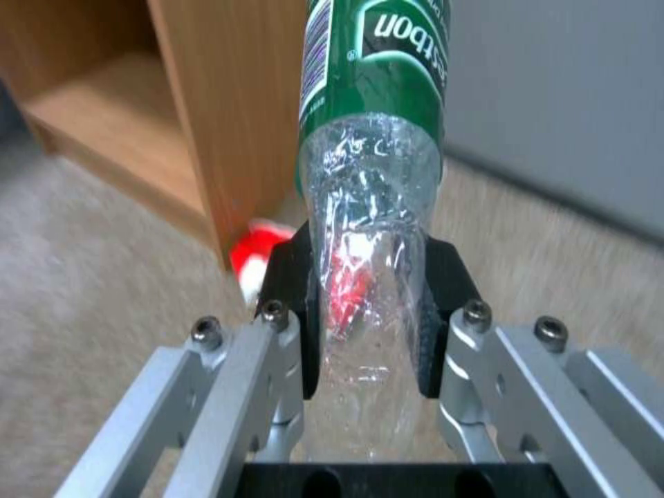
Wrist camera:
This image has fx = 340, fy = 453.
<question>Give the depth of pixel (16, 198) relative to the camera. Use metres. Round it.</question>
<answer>It's about 0.49 metres away.</answer>
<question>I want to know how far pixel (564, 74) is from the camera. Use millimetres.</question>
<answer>It's roughly 397 millimetres from the lens.</answer>
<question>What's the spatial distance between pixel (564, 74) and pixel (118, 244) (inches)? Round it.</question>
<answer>Close to 23 inches.</answer>
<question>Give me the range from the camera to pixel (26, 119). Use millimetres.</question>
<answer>The depth is 515 millimetres.</answer>
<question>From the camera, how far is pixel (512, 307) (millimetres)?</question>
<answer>Pixel (512, 307) sits about 383 millimetres away.</answer>
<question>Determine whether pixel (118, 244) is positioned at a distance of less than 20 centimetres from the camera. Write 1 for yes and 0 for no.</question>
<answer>0</answer>
